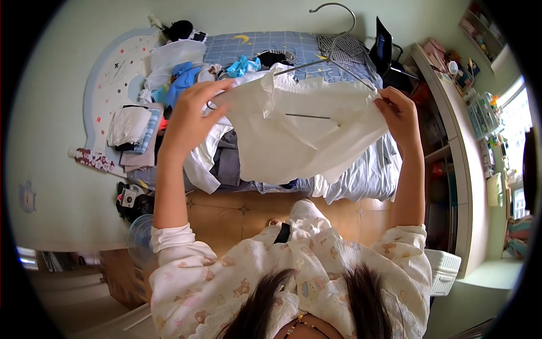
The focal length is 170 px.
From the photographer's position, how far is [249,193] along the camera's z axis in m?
1.45

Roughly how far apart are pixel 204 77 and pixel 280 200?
1139 millimetres

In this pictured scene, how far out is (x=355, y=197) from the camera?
1008 mm

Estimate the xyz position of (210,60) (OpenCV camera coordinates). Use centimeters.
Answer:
(-53.4, -98.1, 125.2)

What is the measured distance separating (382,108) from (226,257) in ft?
1.35

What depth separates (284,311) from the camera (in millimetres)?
159

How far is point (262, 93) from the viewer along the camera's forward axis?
0.828ft

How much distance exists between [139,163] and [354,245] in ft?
4.38

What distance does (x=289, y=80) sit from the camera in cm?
25.5

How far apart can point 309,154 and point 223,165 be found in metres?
0.61

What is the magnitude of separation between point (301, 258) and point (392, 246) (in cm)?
18.2

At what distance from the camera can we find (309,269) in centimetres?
23.8

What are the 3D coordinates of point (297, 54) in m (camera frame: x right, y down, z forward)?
(0.226, -0.983, 1.213)

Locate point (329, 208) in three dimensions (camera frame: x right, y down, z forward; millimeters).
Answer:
(485, 309, 1358)

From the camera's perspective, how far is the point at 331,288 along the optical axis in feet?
0.58

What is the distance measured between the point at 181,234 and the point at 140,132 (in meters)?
0.99

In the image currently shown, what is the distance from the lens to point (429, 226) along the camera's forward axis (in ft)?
4.43

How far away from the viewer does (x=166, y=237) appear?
280 millimetres
